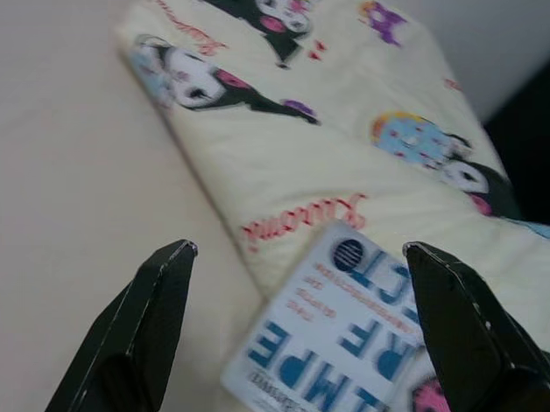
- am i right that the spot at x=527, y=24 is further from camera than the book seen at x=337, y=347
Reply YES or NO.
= YES
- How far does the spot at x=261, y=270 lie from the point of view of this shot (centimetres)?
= 38.4
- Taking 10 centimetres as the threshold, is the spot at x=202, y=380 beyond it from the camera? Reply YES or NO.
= YES
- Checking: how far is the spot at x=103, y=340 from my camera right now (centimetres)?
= 6.9
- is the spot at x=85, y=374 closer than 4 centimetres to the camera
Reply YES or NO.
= NO
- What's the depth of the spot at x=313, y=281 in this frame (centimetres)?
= 35.2
